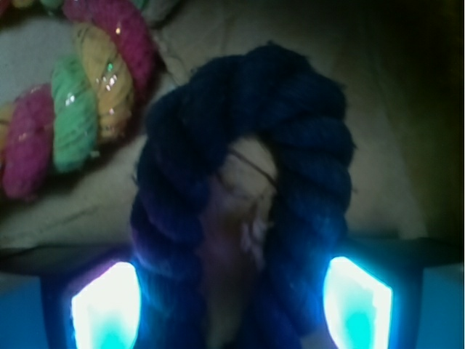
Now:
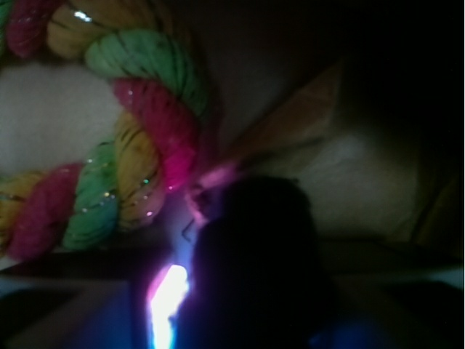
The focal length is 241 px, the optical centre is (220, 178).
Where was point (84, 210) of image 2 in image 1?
[65, 104]
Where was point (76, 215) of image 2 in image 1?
[59, 116]
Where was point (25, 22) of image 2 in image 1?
out of view
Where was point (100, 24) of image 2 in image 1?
out of view
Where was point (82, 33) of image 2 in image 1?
out of view
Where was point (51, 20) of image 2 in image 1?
out of view
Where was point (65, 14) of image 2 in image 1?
out of view
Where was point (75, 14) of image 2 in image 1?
out of view
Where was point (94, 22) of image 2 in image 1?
out of view
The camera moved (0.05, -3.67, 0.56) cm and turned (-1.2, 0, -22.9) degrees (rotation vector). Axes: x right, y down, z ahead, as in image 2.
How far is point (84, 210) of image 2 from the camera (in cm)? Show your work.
Same point in image 1: (65, 104)
Lens distortion: too large to triangulate
Estimated depth ≈ 4.6 cm
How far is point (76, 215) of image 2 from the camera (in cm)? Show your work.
Same point in image 1: (59, 116)
Lens distortion: too large to triangulate
Estimated depth ≈ 4.7 cm
